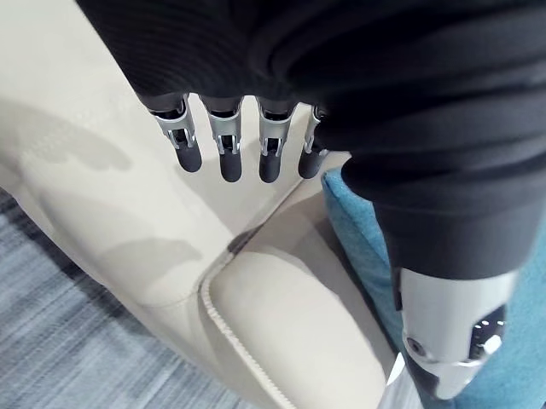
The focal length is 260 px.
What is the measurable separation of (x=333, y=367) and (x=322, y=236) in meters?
0.123

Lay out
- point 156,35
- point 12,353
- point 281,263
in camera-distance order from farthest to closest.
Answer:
1. point 12,353
2. point 281,263
3. point 156,35

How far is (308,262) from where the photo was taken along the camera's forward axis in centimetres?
26.0

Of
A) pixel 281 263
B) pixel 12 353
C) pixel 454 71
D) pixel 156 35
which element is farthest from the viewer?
pixel 12 353

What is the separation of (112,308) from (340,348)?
0.506 metres

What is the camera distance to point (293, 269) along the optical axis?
25.8cm

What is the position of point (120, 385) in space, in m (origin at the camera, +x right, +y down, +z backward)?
(-0.325, 0.356, -0.532)

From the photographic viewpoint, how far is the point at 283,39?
5.1cm

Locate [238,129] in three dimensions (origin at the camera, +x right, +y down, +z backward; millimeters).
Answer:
(-23, -46, -144)

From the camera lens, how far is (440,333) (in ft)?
0.245

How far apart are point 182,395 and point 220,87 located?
73.8 centimetres

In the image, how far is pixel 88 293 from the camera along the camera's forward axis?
514mm

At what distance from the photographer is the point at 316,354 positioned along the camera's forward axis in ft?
0.767

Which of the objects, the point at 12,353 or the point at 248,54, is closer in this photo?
the point at 248,54

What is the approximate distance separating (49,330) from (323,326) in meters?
0.528

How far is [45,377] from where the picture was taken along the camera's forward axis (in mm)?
458

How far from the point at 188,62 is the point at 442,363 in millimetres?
119

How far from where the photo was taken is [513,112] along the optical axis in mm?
44

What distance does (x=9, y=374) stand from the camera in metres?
0.426

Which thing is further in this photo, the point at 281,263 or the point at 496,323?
the point at 281,263

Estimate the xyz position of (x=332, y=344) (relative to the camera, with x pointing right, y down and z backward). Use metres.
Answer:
(0.048, 0.120, -0.235)

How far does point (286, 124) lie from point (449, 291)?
105 mm
